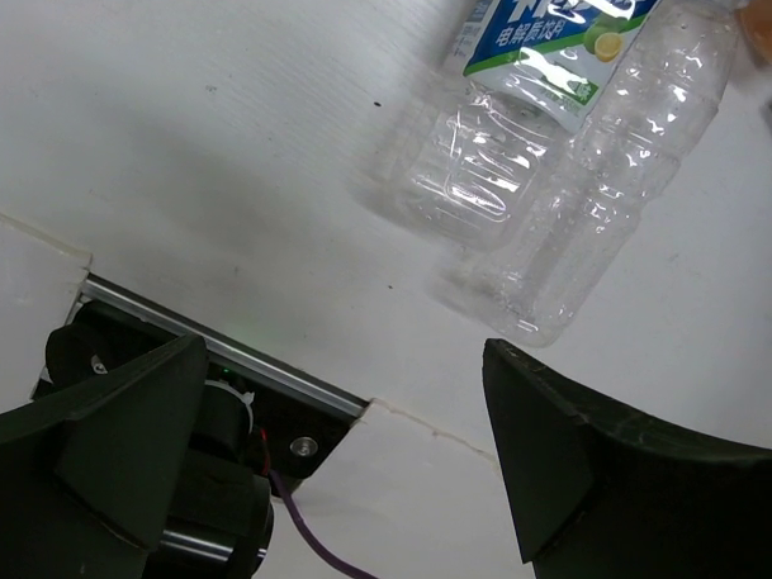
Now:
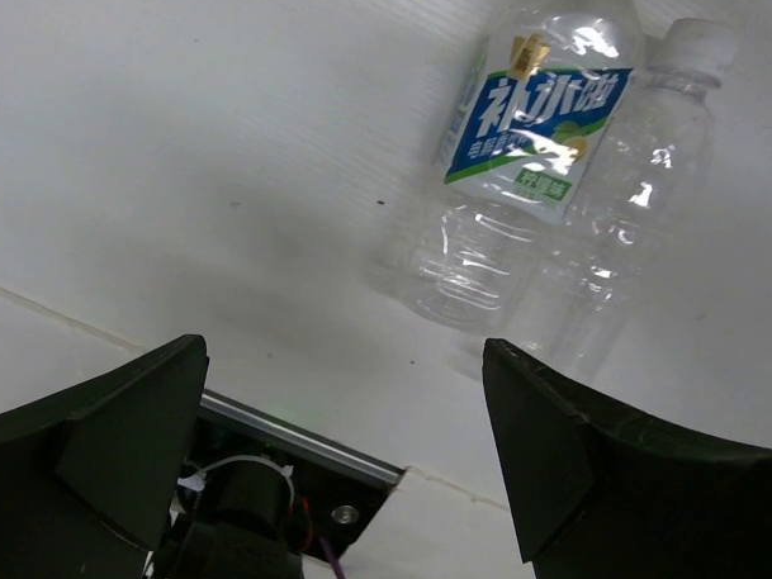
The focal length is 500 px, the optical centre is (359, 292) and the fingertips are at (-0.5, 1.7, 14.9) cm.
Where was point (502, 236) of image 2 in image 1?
[518, 141]
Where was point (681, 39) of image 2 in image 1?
out of view
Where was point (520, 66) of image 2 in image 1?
out of view
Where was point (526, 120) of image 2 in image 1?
[565, 7]
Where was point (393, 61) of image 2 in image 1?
out of view
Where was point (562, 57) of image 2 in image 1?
out of view
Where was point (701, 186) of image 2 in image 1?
[717, 105]
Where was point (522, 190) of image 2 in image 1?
[548, 89]
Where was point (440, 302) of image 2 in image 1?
[434, 218]
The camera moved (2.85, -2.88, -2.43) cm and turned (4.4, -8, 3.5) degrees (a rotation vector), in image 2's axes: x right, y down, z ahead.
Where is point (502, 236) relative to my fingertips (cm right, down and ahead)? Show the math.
Same point in image 1: (518, 141)
Lens distortion: small
With the camera's turn undone = (518, 141) rotated by (-4.4, 8, -3.5) degrees = (586, 163)
Shift in x = 586 − 502 = 84 px
Pixels from centre = 586 − 359 = 227 px
Depth = (focal length × move right − pixels from centre × move ahead) ÷ shift = (500 × 2.85 − 227 × (-2.43)) ÷ 84 = (1425 − (-551.61)) ÷ 84 = 1976.61 ÷ 84 = 23.5 cm
Right of the camera = (x − centre x) × depth ÷ focal length = (502 − 359) × 23.5 ÷ 500 = 6.7 cm
Down from the camera = (y − centre y) × depth ÷ focal length = (236 − 292) × 23.5 ÷ 500 = -2.6 cm
From the fingertips = (right, down, depth) − fingertips = (6.7, -2.6, 23.5) − (-0.5, 1.7, 14.9) = (7.2, -4.3, 8.6) cm
Would closing now pinch that exact spot? no
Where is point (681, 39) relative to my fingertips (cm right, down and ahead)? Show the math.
Same point in image 1: out of view, so can't triangulate
Depth by eye ≈ 21.9 cm
Right of the camera ≈ 14.3 cm
Down from the camera ≈ -11.2 cm
From the fingertips = (right, down, depth) − fingertips = (14.3, -11.2, 21.9) − (-0.5, 1.7, 14.9) = (14.8, -12.9, 7.0) cm
Would closing now pinch that exact spot? no
